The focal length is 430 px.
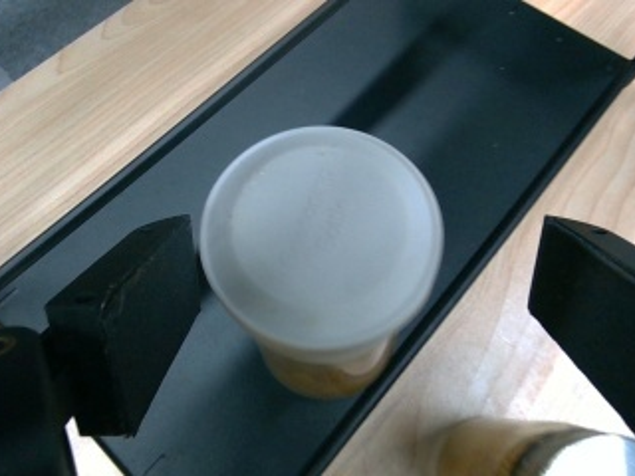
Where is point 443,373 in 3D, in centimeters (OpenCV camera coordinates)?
(7.1, 7.6, 23.9)

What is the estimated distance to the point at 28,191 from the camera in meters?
0.295

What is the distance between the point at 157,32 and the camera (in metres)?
0.352

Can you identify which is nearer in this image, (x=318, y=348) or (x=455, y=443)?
(x=318, y=348)

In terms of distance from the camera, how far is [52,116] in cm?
32.1

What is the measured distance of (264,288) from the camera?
110 millimetres

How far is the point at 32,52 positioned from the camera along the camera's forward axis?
1233 millimetres

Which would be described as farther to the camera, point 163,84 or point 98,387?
point 163,84

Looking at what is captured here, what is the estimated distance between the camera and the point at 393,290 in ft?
0.353

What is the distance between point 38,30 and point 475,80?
141.6 centimetres

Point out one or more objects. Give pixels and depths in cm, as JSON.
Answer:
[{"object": "white-lidded jar", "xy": [322, 238], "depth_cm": 11.4}, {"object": "shelf", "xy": [505, 90], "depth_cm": 30.9}]

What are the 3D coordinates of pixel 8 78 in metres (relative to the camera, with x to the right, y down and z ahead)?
(-0.845, -0.438, 1.197)

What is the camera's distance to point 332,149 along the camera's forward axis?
0.412 ft

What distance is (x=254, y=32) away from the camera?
0.349m

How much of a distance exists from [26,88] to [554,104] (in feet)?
1.289

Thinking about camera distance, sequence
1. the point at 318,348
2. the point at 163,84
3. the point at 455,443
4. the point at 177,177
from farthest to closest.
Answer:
the point at 163,84, the point at 177,177, the point at 455,443, the point at 318,348

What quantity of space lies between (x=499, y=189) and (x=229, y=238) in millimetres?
219

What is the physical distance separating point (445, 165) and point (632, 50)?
0.641ft
